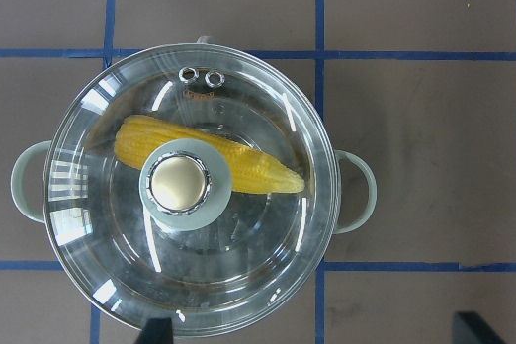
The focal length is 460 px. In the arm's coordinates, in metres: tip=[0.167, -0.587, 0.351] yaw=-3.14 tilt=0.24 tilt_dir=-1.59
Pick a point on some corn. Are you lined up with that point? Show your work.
Corn: pixel (242, 166)
Spot straight below the gripper: (290, 263)
Error right in the image: about -0.042 m
Error up in the image: about 0.086 m
Image right, in the arm's axes = (cos(yaw), sin(yaw)) = (cos(-3.14), sin(-3.14)) = (-1.000, -0.002)
Image up, in the arm's axes = (-sin(yaw), cos(yaw)) = (0.002, -1.000)
Move = error right * image right + error up * image up = -0.042 * (-1.000, -0.002) + 0.086 * (0.002, -1.000) = (0.042, -0.086) m
Goal = tip + move = (0.167, -0.587) + (0.042, -0.086) = (0.209, -0.673) m
Distance to move = sqrt(0.042^2 + (-0.086)^2) = 0.096 m
Lined up (within 0.02 m)? 0.096 >= 0.02, so no
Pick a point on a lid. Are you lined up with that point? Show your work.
Lid: pixel (178, 182)
Spot straight below the gripper: (290, 263)
Error right in the image: about -0.079 m
Error up in the image: about 0.064 m
Image right, in the arm's axes = (cos(yaw), sin(yaw)) = (cos(-3.14), sin(-3.14)) = (-1.000, -0.002)
Image up, in the arm's axes = (-sin(yaw), cos(yaw)) = (0.002, -1.000)
Move = error right * image right + error up * image up = -0.079 * (-1.000, -0.002) + 0.064 * (0.002, -1.000) = (0.079, -0.064) m
Goal = tip + move = (0.167, -0.587) + (0.079, -0.064) = (0.246, -0.651) m
Distance to move = sqrt(0.079^2 + (-0.064)^2) = 0.102 m
Lined up (within 0.02 m)? 0.102 >= 0.02, so no
